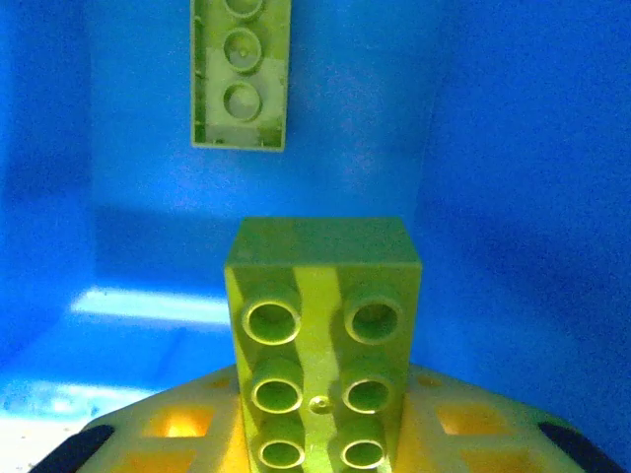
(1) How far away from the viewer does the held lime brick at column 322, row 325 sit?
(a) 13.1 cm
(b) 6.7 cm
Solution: b
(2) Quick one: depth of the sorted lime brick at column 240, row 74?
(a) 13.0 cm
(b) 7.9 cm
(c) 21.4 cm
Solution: a
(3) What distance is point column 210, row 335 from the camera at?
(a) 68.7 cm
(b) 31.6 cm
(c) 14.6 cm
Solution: c
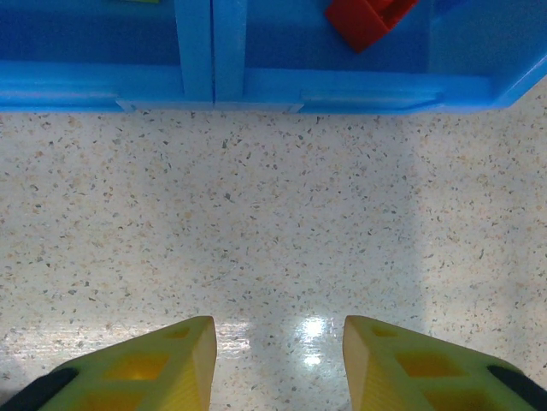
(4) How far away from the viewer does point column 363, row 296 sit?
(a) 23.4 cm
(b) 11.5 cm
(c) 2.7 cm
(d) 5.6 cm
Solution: a
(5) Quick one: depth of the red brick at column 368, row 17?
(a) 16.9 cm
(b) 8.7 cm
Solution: a
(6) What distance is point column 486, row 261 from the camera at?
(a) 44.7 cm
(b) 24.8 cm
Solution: b
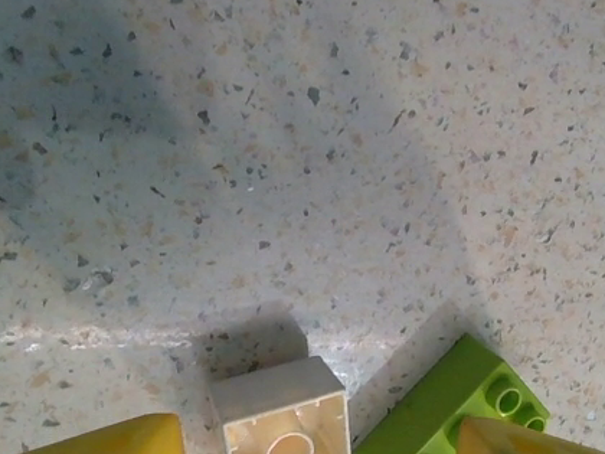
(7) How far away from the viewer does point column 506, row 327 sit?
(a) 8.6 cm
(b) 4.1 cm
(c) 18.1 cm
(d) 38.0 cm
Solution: c
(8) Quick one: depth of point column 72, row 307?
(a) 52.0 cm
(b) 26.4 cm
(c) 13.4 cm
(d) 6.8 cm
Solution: c
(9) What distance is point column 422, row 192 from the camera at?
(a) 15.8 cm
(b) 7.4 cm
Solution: a
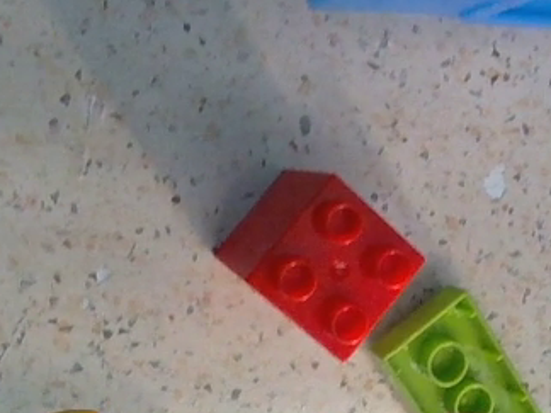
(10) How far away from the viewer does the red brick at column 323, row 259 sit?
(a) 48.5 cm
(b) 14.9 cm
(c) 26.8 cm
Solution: b
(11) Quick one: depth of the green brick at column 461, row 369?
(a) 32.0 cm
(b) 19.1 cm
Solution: b
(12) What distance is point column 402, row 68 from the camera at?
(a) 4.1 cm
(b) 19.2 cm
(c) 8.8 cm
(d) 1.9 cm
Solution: b
